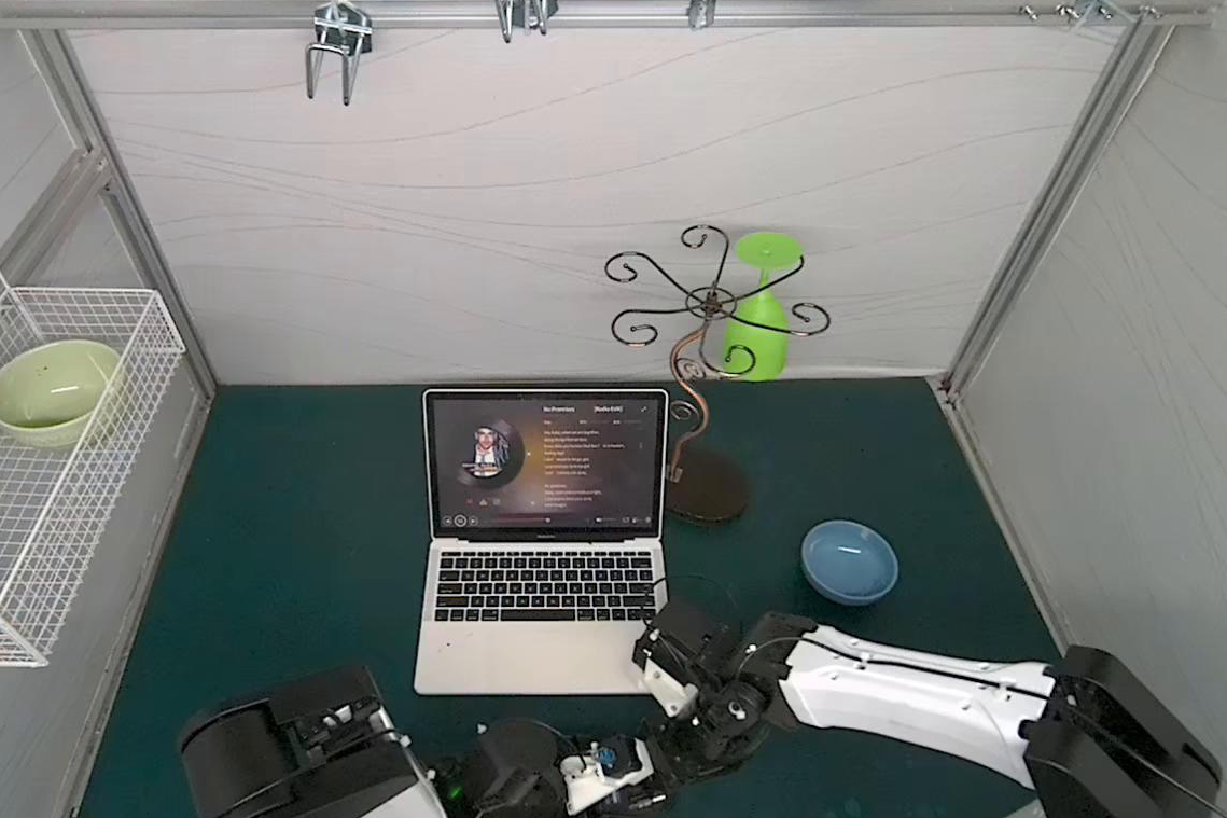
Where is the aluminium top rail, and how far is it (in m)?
(4, 2), 0.780 m
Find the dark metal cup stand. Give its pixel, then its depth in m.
(711, 487), 1.099 m
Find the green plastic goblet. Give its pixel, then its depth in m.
(756, 329), 0.857 m
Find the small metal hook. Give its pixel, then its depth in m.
(701, 8), 0.795 m
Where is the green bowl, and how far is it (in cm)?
(43, 393), 74.6 cm
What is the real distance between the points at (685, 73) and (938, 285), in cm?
51.1
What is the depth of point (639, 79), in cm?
90.9
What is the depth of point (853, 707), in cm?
56.1
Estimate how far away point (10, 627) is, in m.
0.560
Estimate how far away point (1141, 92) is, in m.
0.898
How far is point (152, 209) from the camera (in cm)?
102.4
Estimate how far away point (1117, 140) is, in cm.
93.8
